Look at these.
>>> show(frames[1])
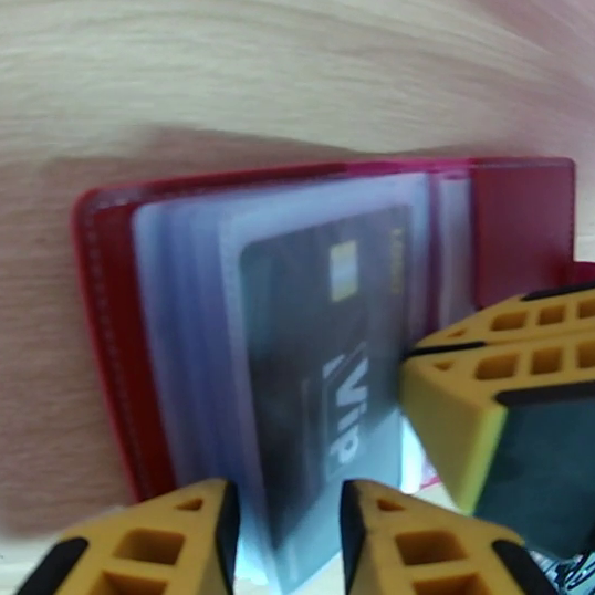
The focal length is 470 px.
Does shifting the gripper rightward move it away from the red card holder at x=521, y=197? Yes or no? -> no
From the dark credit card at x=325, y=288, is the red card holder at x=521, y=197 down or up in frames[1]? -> up
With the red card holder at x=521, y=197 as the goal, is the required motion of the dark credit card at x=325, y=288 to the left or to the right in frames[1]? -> right
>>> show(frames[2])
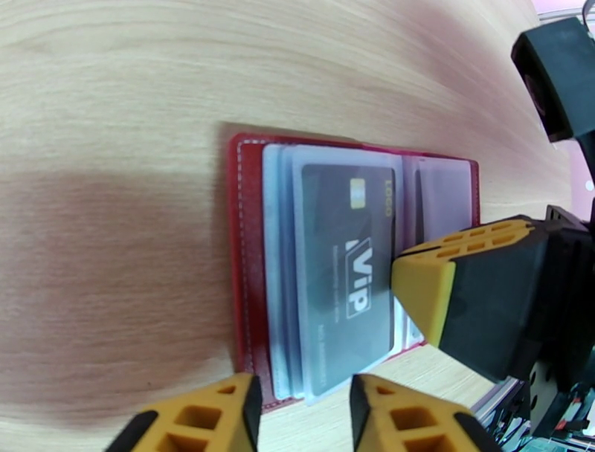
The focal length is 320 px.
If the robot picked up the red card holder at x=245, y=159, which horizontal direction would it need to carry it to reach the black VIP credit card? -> right
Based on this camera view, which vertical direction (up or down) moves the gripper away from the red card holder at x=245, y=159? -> down
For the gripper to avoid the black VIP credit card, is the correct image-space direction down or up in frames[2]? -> down
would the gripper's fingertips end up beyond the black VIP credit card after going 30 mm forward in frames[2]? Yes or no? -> no
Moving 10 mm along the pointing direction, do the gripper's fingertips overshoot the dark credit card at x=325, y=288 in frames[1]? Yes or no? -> no
